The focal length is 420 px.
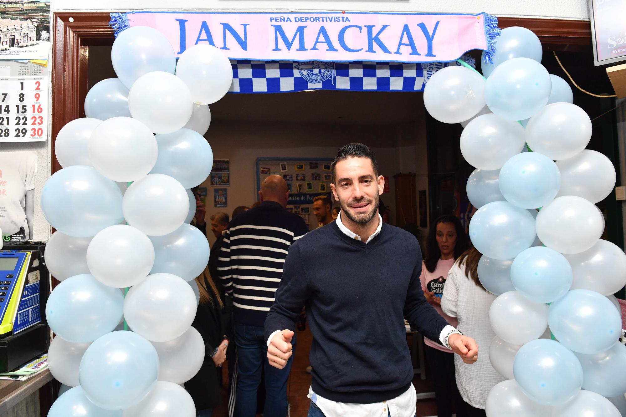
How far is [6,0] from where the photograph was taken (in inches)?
78.1

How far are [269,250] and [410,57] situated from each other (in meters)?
1.39

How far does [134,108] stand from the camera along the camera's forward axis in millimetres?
1541

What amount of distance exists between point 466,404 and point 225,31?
243 centimetres

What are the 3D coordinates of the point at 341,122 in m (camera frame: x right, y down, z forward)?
(0.43, -1.31, 6.39)

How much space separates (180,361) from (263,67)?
1401mm

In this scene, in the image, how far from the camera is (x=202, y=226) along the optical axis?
14.1 ft

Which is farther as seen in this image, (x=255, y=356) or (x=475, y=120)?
(x=255, y=356)

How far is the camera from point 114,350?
4.47ft

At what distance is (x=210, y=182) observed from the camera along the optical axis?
19.9 feet

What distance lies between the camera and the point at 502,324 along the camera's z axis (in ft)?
5.63

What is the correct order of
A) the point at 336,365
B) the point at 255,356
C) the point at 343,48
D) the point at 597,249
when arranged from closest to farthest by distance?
1. the point at 336,365
2. the point at 597,249
3. the point at 343,48
4. the point at 255,356

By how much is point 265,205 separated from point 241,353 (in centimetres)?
95

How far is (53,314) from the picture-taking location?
142 centimetres

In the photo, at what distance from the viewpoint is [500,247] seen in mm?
1707

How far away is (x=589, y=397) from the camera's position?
162cm

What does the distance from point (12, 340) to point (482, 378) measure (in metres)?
2.09

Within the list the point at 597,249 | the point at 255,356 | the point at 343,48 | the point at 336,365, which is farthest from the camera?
the point at 255,356

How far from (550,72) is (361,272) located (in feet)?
10.3

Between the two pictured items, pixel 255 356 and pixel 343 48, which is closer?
pixel 343 48

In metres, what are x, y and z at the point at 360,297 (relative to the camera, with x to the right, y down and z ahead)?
(0.17, 0.31, 1.47)

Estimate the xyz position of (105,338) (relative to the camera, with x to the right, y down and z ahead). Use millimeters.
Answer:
(-699, 436, 1405)
